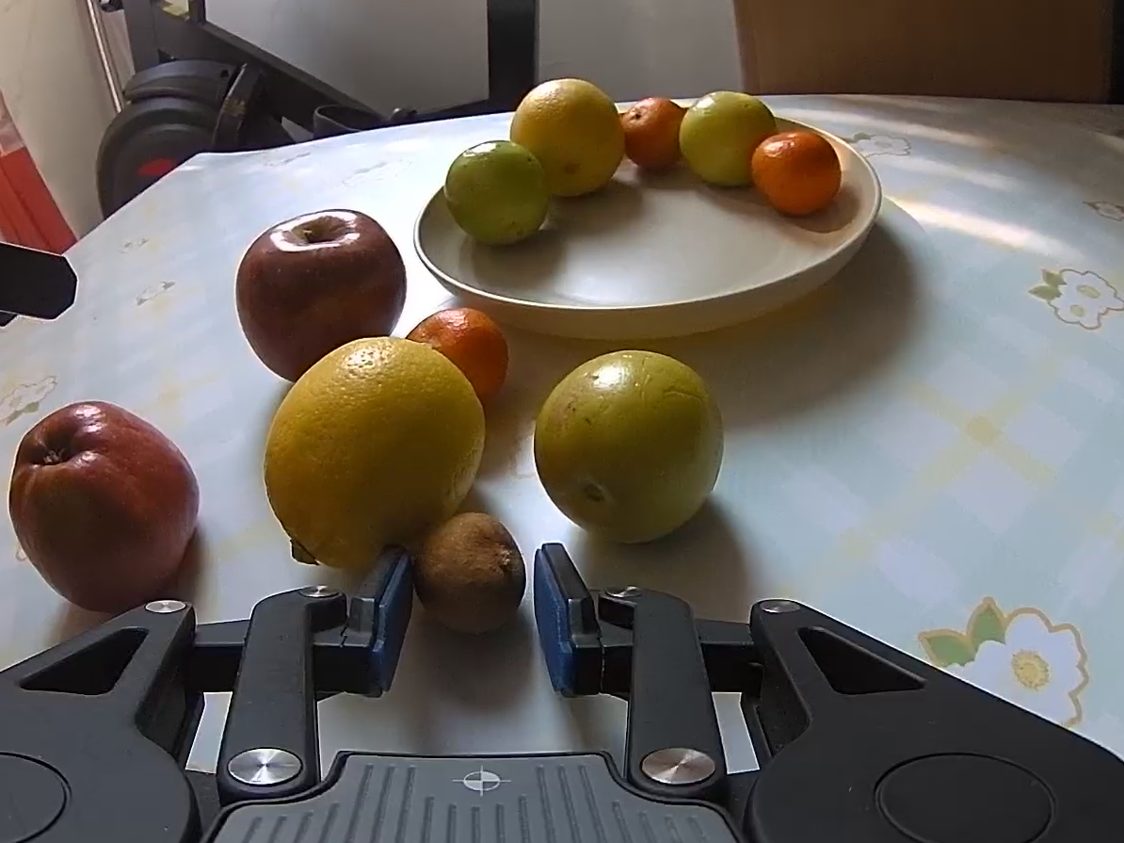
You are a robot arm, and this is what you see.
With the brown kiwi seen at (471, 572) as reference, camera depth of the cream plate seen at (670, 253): farther.
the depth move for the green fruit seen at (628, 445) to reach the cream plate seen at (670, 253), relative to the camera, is farther
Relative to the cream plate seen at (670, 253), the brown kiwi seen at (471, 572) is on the left in the image.
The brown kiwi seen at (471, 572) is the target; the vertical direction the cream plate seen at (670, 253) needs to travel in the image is down.
